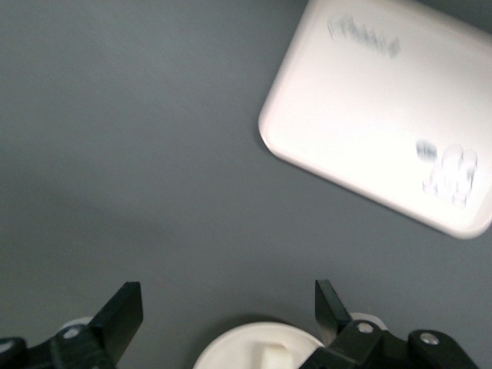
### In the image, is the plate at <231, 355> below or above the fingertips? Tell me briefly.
The plate at <231, 355> appears below the fingertips in the image.

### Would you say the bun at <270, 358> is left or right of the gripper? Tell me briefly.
Looks like right.

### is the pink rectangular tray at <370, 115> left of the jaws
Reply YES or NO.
NO

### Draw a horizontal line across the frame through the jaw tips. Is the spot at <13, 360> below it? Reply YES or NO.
YES.

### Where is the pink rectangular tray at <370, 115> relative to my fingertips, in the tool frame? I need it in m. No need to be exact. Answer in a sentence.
You'd move 0.16 m right, 0.13 m up and 0.21 m forward.

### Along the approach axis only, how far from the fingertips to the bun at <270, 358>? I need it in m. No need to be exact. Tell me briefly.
0.21 m or so.

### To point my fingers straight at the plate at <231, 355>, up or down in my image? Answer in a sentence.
Go down to aim at the plate at <231, 355>.

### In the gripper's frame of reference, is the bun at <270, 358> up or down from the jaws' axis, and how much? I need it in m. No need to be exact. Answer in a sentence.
Nudge it 0.18 m down.

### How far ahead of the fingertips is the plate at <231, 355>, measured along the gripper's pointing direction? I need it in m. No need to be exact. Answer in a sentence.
That'd be 0.21 m.

